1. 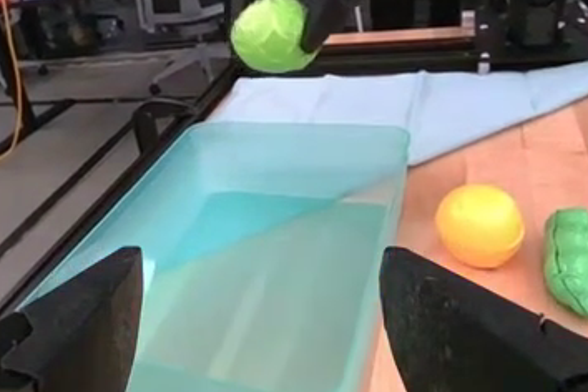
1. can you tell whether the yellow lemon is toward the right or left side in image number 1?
right
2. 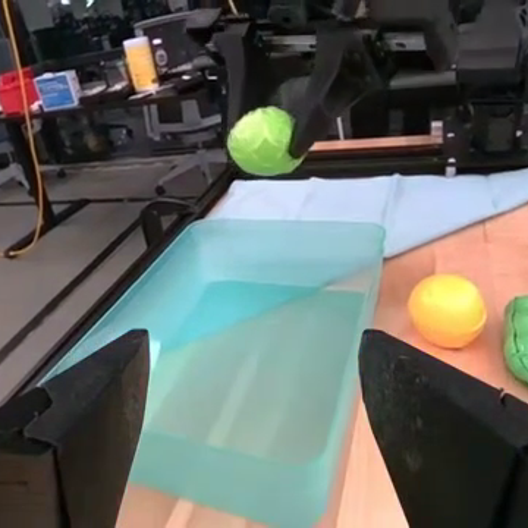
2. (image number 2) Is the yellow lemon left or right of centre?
right
